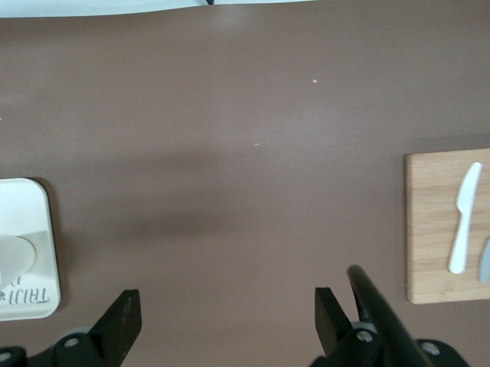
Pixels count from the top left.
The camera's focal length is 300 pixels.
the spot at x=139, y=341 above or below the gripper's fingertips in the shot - below
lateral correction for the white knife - right
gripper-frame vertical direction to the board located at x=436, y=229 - down
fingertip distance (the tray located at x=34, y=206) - 16.6 inches
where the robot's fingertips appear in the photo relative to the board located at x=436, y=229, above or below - below
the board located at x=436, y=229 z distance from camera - 17.7 inches
